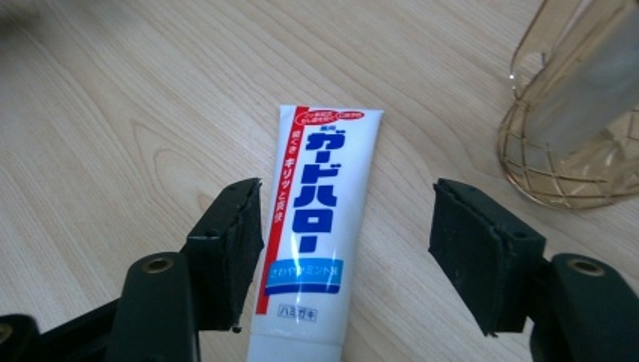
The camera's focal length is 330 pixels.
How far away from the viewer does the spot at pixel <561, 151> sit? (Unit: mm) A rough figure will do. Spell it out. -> One hundred forty-five millimetres.
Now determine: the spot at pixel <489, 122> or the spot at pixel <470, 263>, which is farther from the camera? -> The spot at pixel <489, 122>.
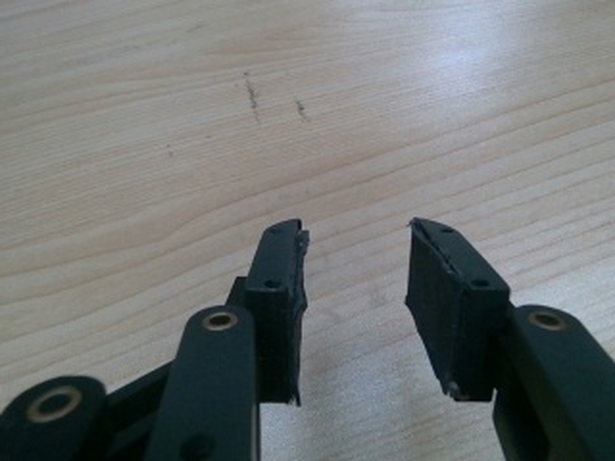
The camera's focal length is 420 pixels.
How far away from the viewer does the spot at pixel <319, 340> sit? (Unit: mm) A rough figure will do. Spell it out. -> One hundred thirty-seven millimetres.
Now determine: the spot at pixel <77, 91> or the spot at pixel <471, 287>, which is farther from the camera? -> The spot at pixel <77, 91>.
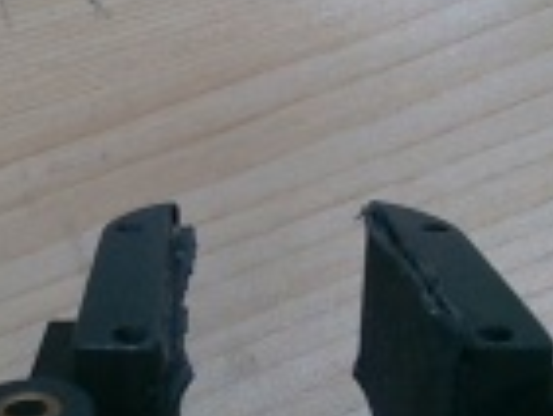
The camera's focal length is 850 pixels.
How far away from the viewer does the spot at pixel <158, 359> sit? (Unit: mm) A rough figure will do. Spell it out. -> Seventy-six millimetres.
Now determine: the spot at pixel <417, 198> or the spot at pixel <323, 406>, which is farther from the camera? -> The spot at pixel <417, 198>.
